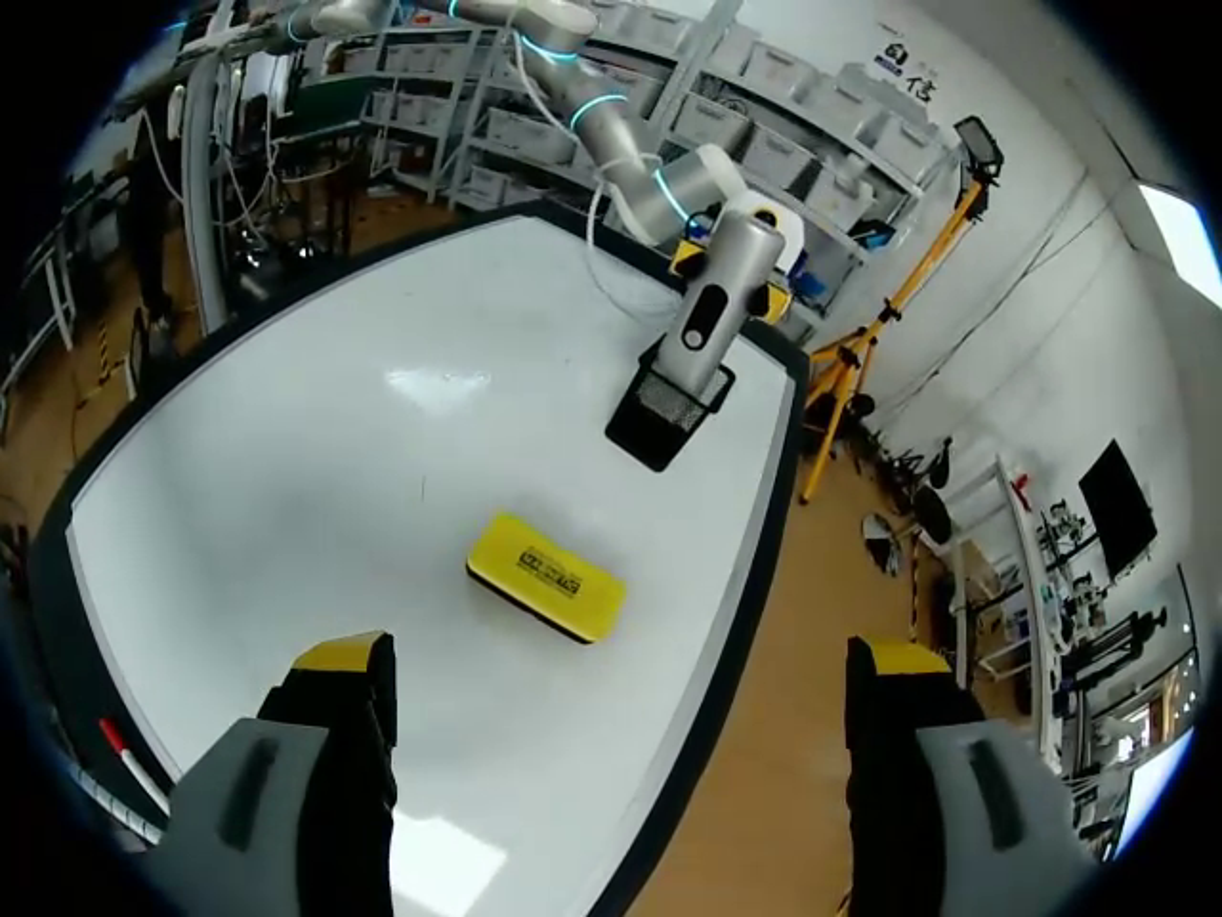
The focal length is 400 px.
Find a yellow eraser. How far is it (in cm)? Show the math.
Position in the image: (575, 597)
Edges: (480, 539), (616, 621)
Span in the image = √((616 - 480)² + (621 - 539)²) = 159 px
True span ≈ 10.9 cm
Distance = focal length × true span / span in the image = 400 × 10.9 / 159 = 27.4 cm
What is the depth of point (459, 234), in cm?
53.2
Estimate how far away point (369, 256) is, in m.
0.43
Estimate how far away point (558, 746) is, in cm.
22.1
